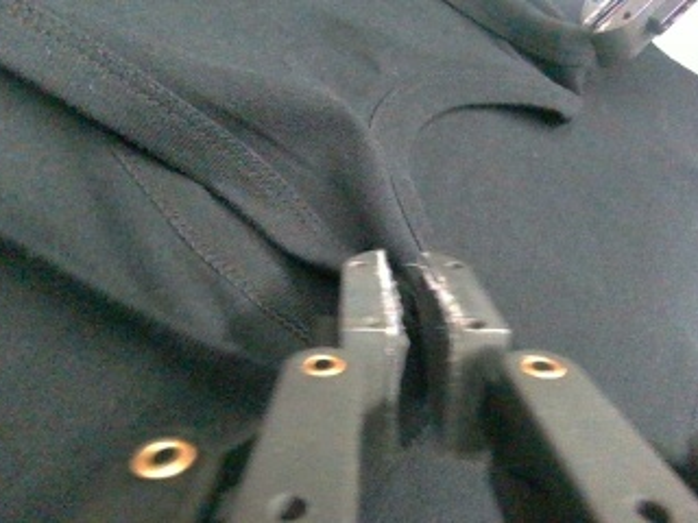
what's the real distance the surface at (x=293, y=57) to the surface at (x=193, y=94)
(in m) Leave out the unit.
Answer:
0.063
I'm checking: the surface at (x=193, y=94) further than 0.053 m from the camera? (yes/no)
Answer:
Yes.
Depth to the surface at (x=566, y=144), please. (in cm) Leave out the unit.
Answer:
19.4
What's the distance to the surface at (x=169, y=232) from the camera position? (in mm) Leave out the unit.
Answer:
99
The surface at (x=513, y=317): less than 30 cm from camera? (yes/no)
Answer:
Yes.
